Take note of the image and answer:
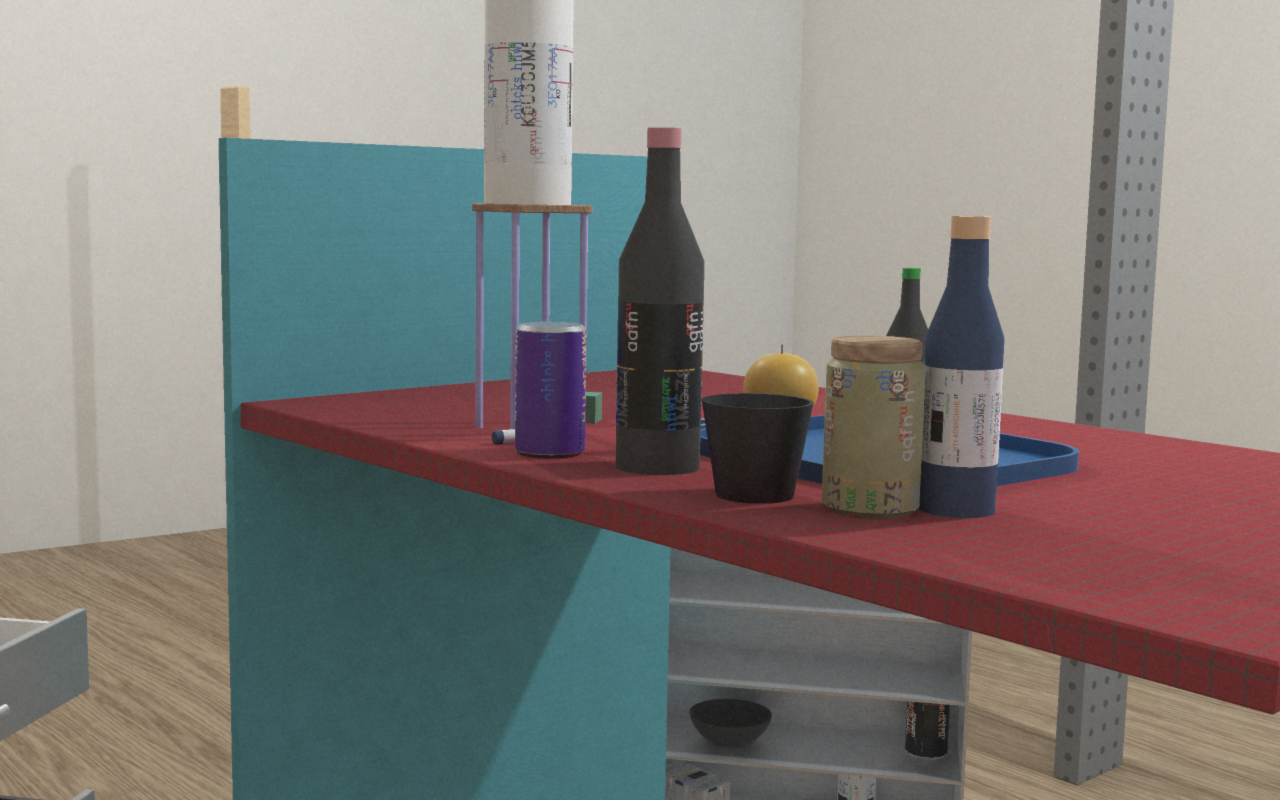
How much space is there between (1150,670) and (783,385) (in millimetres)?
738

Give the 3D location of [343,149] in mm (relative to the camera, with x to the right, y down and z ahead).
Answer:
(-350, -295, 1700)

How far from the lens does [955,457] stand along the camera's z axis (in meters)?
1.109

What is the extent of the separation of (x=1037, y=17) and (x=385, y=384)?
12.340 ft

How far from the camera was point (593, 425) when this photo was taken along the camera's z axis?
1532mm

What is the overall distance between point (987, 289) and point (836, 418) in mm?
153

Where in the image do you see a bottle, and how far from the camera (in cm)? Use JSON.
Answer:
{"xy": [660, 326], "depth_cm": 124.5}

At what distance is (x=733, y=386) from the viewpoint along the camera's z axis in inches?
73.73

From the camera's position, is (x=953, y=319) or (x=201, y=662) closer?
(x=953, y=319)

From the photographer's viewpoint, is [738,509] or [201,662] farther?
[201,662]

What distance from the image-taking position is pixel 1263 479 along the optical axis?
129.6 centimetres

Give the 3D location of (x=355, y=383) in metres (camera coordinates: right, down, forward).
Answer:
(-0.345, -0.020, 1.748)

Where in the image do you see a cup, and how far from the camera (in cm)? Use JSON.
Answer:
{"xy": [756, 444], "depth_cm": 113.7}

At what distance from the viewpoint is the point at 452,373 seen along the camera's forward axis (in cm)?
184.2

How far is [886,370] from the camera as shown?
1082 mm

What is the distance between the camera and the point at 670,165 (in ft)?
4.102

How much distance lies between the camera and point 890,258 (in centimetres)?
554.9

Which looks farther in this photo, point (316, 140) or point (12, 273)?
point (316, 140)

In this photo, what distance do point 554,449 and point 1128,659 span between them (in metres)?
0.618
